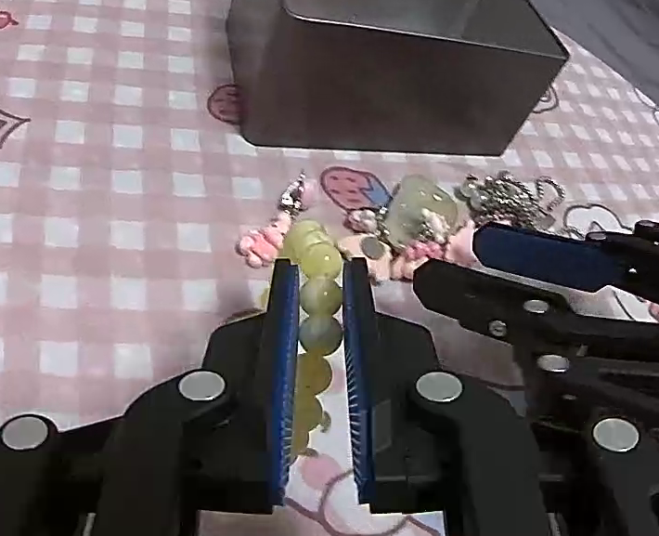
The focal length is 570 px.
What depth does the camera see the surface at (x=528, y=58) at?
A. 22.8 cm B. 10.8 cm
A
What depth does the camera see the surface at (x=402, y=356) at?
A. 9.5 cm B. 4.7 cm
A
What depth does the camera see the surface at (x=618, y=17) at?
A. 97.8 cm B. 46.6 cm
A
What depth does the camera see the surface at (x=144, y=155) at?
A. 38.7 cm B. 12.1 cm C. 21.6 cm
C
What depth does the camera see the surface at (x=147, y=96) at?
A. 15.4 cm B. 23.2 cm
B
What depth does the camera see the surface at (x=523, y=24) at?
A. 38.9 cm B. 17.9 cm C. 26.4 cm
C
